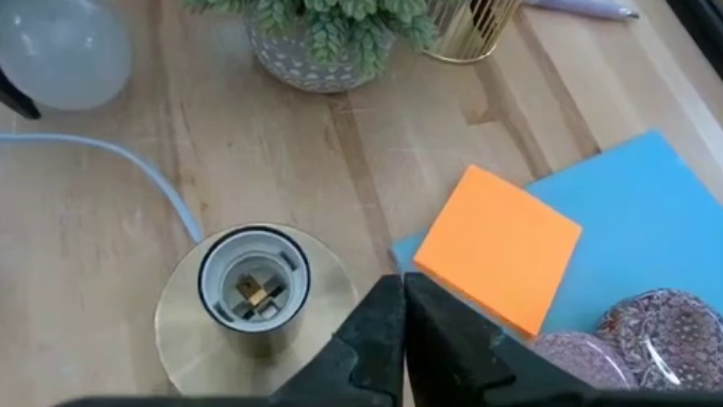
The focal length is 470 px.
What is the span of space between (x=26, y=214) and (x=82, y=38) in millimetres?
97

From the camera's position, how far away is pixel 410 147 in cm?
29.7

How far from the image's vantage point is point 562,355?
20.5 centimetres

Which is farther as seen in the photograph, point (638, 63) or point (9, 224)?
point (638, 63)

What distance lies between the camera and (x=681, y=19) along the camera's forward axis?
394 millimetres

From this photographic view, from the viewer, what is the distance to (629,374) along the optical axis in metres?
0.21

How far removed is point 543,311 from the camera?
24.9 centimetres

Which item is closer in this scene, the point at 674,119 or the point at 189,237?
the point at 189,237

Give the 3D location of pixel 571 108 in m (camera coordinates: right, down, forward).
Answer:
(0.147, -0.066, 0.333)

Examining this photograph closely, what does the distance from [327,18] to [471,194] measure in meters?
0.13

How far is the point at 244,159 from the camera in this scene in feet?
0.90

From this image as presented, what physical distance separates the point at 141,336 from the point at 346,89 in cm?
17.8

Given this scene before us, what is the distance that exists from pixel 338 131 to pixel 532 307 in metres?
0.15

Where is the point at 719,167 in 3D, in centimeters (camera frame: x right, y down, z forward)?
(25.2, -2.5, 33.2)

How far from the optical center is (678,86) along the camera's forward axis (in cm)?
36.1

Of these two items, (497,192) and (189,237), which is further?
(497,192)

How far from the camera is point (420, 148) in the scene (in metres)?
0.30
